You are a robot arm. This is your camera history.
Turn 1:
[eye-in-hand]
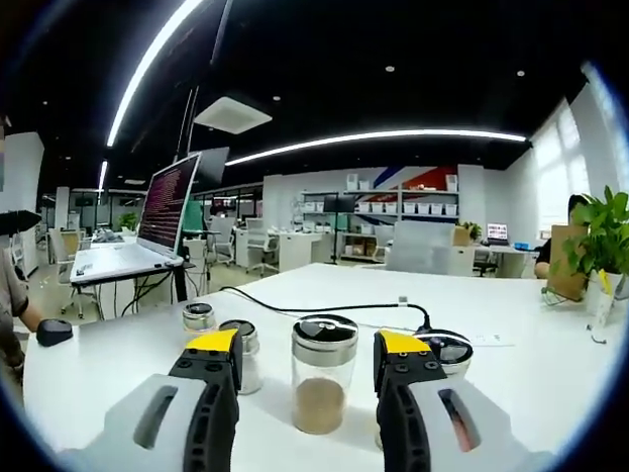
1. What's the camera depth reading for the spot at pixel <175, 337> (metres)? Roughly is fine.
Estimated at 0.3 meters.
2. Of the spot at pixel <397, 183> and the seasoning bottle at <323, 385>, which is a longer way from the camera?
The spot at pixel <397, 183> is further away.
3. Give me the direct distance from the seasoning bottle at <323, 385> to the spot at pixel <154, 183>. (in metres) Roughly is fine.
0.7 meters or so.
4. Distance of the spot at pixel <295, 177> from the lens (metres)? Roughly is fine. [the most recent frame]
Somewhere near 5.4 meters.
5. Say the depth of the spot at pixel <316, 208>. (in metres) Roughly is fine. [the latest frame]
About 5.2 meters from the camera.
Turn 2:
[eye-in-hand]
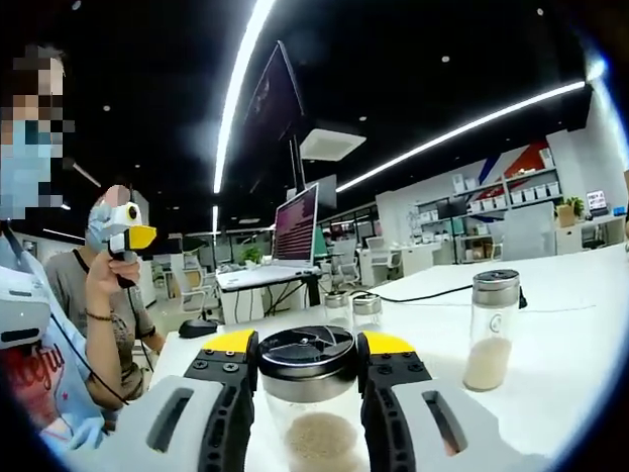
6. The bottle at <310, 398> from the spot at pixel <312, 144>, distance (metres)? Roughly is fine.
Close to 3.3 meters.
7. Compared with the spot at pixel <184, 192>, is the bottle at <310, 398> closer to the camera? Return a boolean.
True
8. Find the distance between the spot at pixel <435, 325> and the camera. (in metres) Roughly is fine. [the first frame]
0.4 meters or so.
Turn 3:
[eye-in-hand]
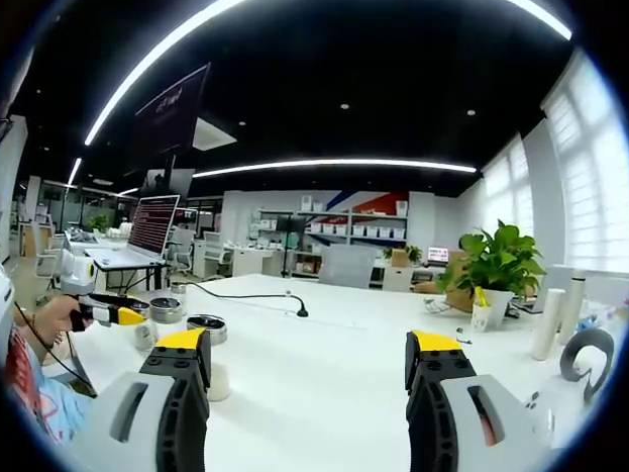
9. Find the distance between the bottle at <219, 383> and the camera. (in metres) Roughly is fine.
About 0.2 meters from the camera.
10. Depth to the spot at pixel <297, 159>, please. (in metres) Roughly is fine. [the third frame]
4.0 meters.
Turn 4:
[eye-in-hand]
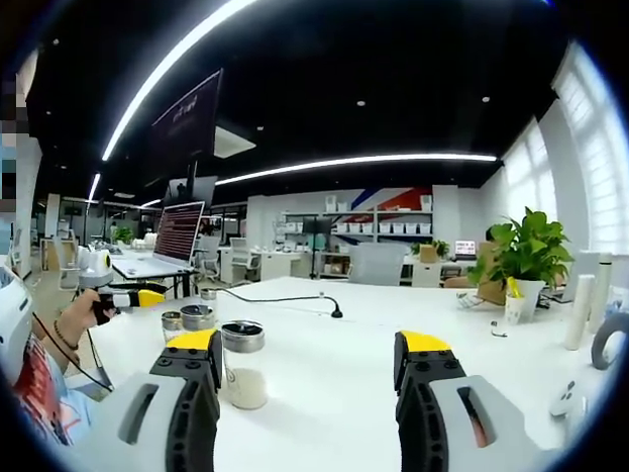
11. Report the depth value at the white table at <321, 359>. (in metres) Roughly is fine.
It's roughly 0.4 meters from the lens.
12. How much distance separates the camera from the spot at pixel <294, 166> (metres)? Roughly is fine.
About 4.2 meters from the camera.
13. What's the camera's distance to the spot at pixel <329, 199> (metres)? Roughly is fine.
The depth is 5.3 meters.
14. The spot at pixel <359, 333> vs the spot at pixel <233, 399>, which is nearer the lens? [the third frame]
The spot at pixel <233, 399> is closest.
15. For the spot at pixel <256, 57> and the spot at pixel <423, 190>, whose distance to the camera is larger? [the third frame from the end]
It would be the spot at pixel <423, 190>.
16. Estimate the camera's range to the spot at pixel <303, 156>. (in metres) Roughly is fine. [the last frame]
The spot at pixel <303, 156> sits about 4.0 meters away.
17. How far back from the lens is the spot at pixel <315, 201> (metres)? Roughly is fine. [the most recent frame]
I'd estimate 5.5 meters.
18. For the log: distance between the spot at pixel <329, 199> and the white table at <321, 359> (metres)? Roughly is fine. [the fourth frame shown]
Best guess: 5.1 meters.
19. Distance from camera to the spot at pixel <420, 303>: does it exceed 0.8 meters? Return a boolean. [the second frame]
False
